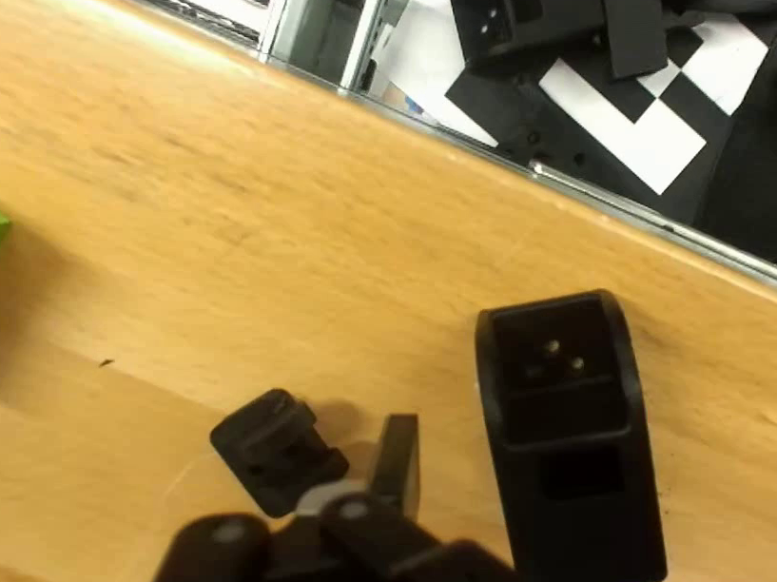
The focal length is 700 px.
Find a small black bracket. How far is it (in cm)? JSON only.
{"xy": [563, 407], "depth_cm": 20.6}
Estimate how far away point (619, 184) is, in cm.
44.6
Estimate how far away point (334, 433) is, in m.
0.247
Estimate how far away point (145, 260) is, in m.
0.234
